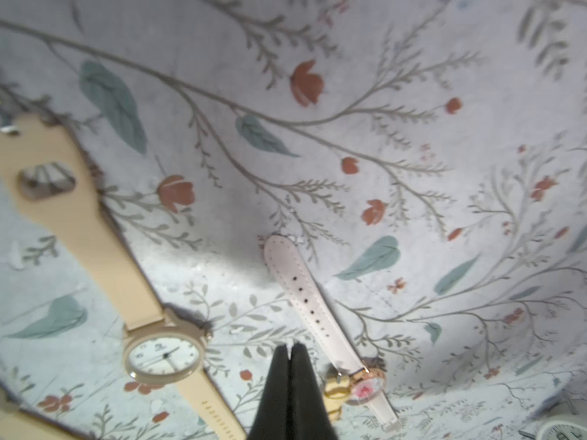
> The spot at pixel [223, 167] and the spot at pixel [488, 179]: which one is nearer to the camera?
The spot at pixel [223, 167].
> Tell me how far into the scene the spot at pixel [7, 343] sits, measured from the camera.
Around 9 centimetres.
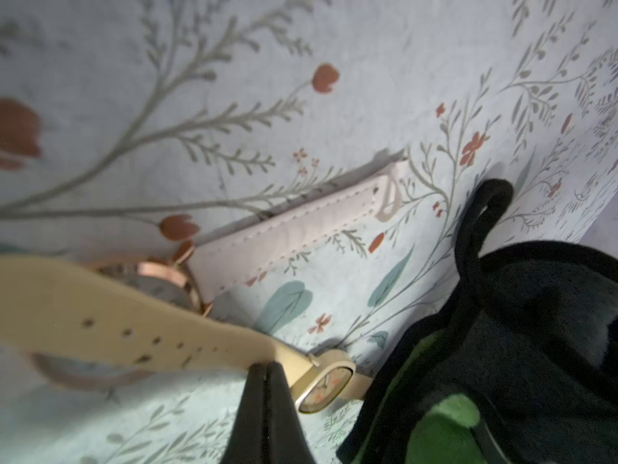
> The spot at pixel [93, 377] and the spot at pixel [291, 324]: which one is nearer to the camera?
The spot at pixel [93, 377].
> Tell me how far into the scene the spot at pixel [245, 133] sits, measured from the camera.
Around 6 centimetres.
